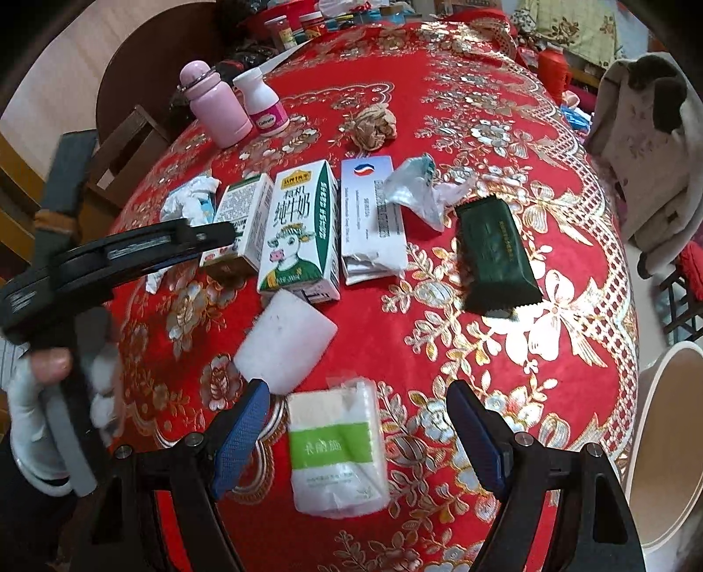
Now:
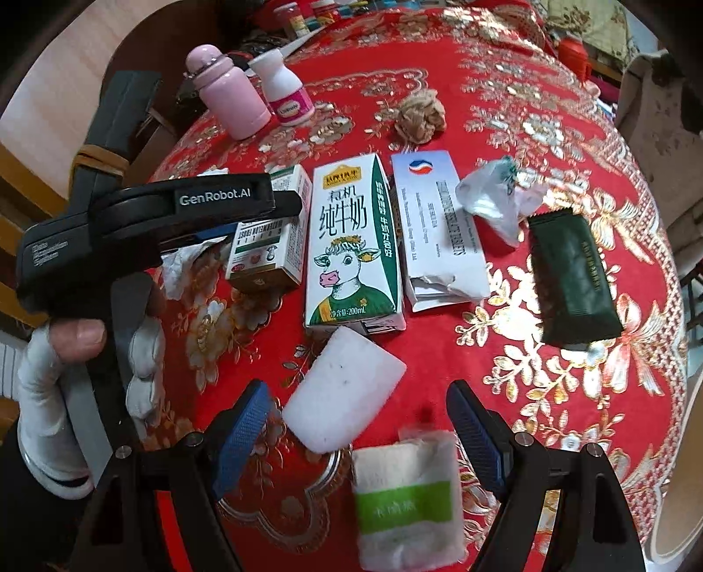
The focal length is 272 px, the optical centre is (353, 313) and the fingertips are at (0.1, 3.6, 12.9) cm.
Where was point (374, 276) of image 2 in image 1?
[309, 252]
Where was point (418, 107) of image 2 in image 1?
[369, 118]
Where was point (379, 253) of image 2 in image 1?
[315, 235]
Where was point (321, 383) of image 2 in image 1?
[262, 336]
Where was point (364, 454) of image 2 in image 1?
[296, 396]
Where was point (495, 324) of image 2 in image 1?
[417, 294]
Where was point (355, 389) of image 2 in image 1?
[291, 342]
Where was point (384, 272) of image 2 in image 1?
[316, 248]
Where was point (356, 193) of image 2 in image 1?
[304, 192]
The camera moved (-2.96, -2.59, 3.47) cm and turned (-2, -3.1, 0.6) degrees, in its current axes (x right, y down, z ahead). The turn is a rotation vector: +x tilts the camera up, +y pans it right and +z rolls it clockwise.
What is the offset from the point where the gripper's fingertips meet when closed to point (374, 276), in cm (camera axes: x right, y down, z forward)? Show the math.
Match in image 1: (309, 252)
Lens distortion: small
With the camera's turn undone = (309, 252) rotated by (2, 3.1, -0.6) degrees = (323, 243)
Disparity in x = 323 − 374 = -51 px
Pixels from centre = 323 − 353 = -30 px
Depth = (focal length × move right − pixels from centre × move ahead) ÷ disparity = (272 × (-2.96) − (-30) × 3.47) ÷ (-51) = (-805.12 − (-104.1)) ÷ (-51) = -701.02 ÷ (-51) = 13.7 cm
Right of the camera = (x − centre x) × depth ÷ focal length = (374 − 353) × 13.7 ÷ 272 = 1.1 cm
Down from the camera = (y − centre y) × depth ÷ focal length = (276 − 313) × 13.7 ÷ 272 = -1.9 cm
From the fingertips = (right, down, depth) − fingertips = (1.1, -1.9, 13.7) − (0.1, 3.6, 12.9) = (1.0, -5.5, 0.8) cm
Would the fingertips close on that exact spot? no
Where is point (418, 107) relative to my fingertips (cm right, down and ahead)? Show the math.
Match in image 1: (369, 118)
Lens distortion: too large to triangulate
Depth ≈ 18.1 cm
Right of the camera ≈ 5.7 cm
Down from the camera ≈ -17.9 cm
From the fingertips = (right, down, depth) − fingertips = (5.7, -17.9, 18.1) − (0.1, 3.6, 12.9) = (5.6, -21.5, 5.2) cm
Would the fingertips close on that exact spot? no
